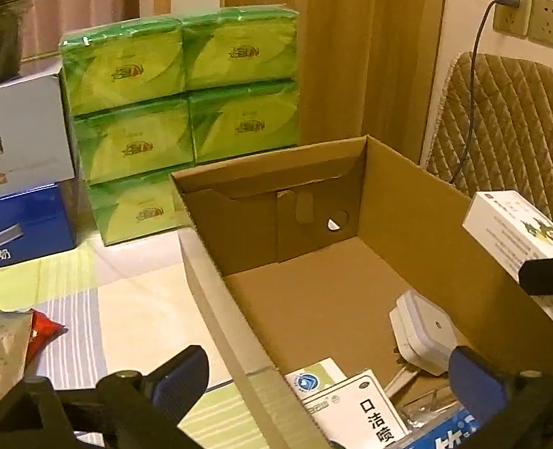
I need to know: is the spot at pixel <356, 239> over 900 millimeters from the camera? Answer: No
how far away is the spot at pixel <415, 364> from the camera in this shot
(Unit: mm) Reply in plain English. Answer: About 311 millimeters from the camera.
the depth at the spot at pixel <396, 161>, in mm? Reply in plain English. Answer: 403 millimeters from the camera.
What is the direct line distance between the spot at pixel <396, 161> and the spot at pixel <372, 415>, in mm? Reply in plain English. Answer: It's about 257 millimeters.
How much is the distance from the spot at pixel <415, 364> to the spot at pixel <356, 239>, in mm? Reply in plain English. Answer: They're about 213 millimeters apart.
